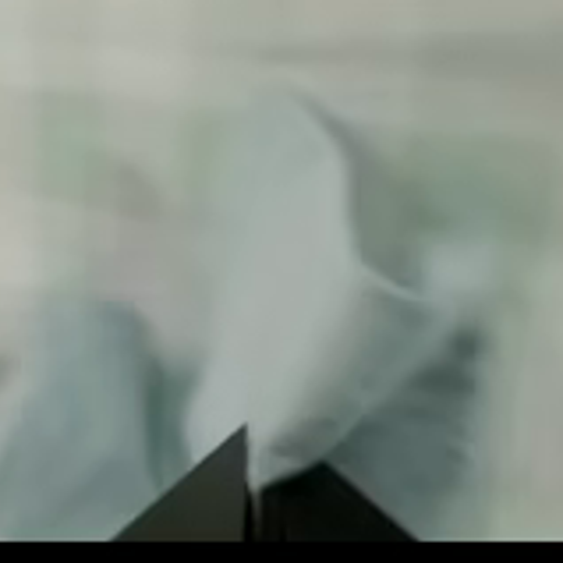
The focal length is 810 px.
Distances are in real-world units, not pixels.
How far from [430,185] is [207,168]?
0.086 metres

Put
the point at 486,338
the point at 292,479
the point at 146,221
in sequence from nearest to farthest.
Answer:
the point at 292,479, the point at 486,338, the point at 146,221

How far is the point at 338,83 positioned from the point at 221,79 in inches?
1.87

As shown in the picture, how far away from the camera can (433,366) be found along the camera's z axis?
0.749 feet

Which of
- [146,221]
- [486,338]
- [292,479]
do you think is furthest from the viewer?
[146,221]

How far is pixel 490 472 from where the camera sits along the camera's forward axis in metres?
0.221

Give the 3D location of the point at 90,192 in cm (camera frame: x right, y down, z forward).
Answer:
(-7.6, -3.5, 31.9)

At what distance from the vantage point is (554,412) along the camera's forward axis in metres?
0.209

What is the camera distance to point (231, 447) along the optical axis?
0.581 feet

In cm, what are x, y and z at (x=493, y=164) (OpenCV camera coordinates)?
(5.5, -3.0, 21.2)

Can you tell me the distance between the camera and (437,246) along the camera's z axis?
224mm

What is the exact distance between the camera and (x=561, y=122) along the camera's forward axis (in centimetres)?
19.6

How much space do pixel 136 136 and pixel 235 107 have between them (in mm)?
49

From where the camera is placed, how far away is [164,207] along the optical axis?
29.3 centimetres

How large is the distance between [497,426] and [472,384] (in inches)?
0.50

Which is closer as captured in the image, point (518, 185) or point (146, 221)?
point (518, 185)

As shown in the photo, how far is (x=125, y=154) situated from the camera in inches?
11.91

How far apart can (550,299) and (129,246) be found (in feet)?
0.533

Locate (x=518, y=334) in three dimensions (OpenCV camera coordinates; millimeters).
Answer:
(62, 14, 213)

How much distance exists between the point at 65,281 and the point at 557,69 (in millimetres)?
215

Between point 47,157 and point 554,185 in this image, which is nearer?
point 554,185

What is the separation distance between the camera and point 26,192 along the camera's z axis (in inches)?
13.62

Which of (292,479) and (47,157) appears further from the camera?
(47,157)
